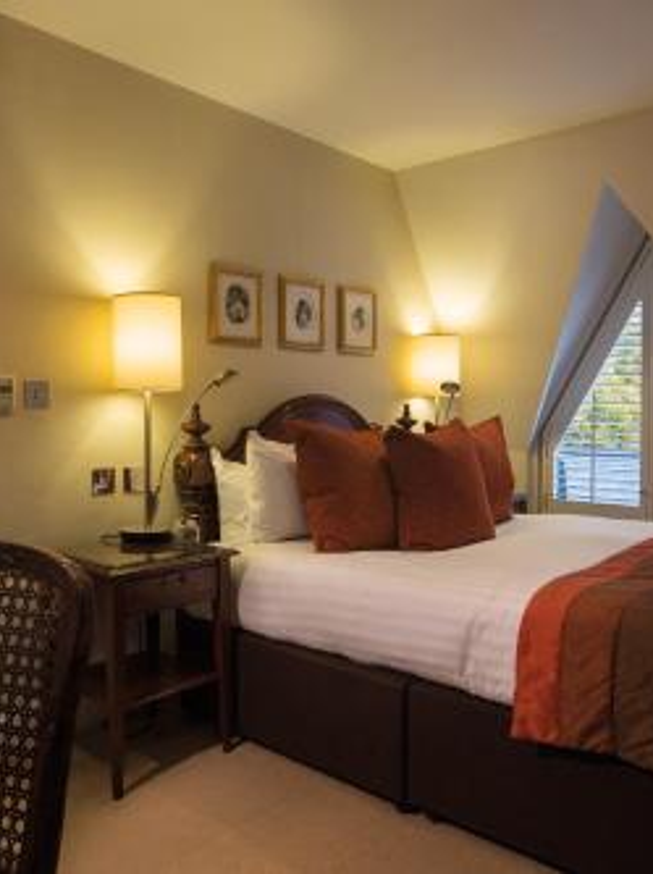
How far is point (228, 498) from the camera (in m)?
3.07
